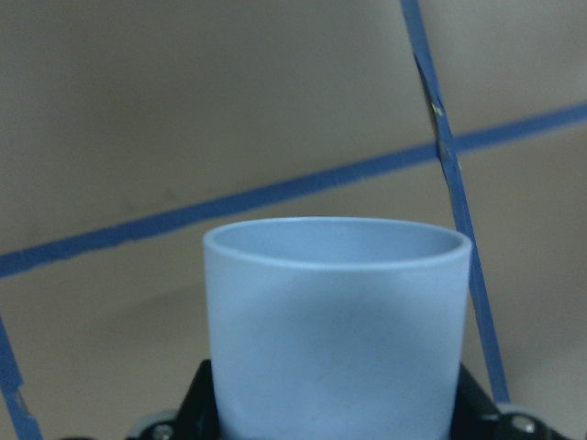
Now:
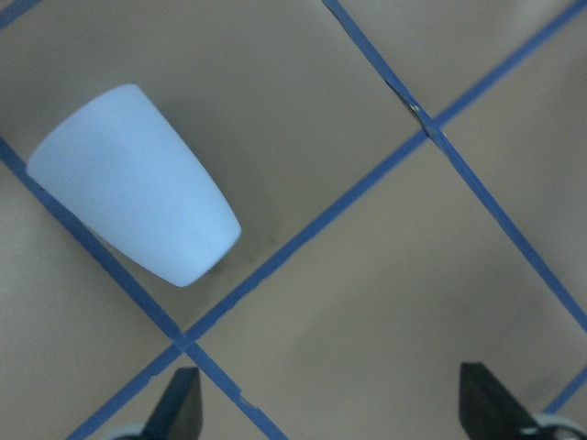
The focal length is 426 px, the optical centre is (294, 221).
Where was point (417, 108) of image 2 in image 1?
[440, 112]
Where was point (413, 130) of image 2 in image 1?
[424, 139]
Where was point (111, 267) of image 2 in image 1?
out of view
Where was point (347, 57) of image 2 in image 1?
[379, 5]
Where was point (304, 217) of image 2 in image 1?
[228, 182]
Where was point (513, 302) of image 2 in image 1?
hidden
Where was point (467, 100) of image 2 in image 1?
[505, 135]
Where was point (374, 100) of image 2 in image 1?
[390, 77]
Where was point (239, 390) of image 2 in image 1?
[23, 380]
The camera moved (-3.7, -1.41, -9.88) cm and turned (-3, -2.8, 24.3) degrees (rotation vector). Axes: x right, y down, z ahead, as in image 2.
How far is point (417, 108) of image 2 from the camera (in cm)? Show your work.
Same point in image 1: (440, 112)
Lens distortion: small
With the camera's turn undone = (440, 112) rotated by (3, 2.8, -24.3) degrees = (401, 30)
Shift in y = 30 - 108 = -78 px
Pixels from centre = 30 - 221 = -191 px
Depth = (focal length * move down - pixels from centre * move ahead) / shift = (426 * (-1.41) - (-191) * (-9.88)) / (-78) = (-600.66 - 1887.08) / (-78) = -2487.74 / (-78) = 31.9 cm
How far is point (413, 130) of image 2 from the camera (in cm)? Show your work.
Same point in image 1: (424, 139)
Lens distortion: small
With the camera's turn undone = (424, 139) rotated by (3, 2.8, -24.3) degrees = (397, 63)
Shift in y = 63 - 130 = -67 px
Pixels from centre = 63 - 221 = -158 px
Depth = (focal length * move down - pixels from centre * move ahead) / shift = (426 * (-1.41) - (-158) * (-9.88)) / (-67) = (-600.66 - 1561.04) / (-67) = -2161.7 / (-67) = 32.3 cm
